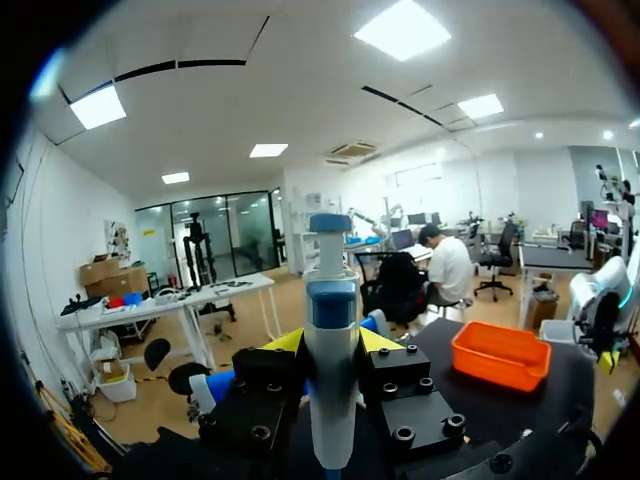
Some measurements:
Of the surface at column 399, row 245 and the surface at column 258, row 238, which lies nearer to the camera?
Between the surface at column 399, row 245 and the surface at column 258, row 238, the lens is nearest to the surface at column 399, row 245.

Of the two, the surface at column 369, row 82 and the surface at column 380, row 123, which is closest to the camera?
Of the two, the surface at column 369, row 82 and the surface at column 380, row 123, the one nearest the camera is the surface at column 369, row 82.

What depth would a depth sensor at the camera report for the surface at column 230, row 359?
The picture puts the surface at column 230, row 359 at a depth of 176cm.

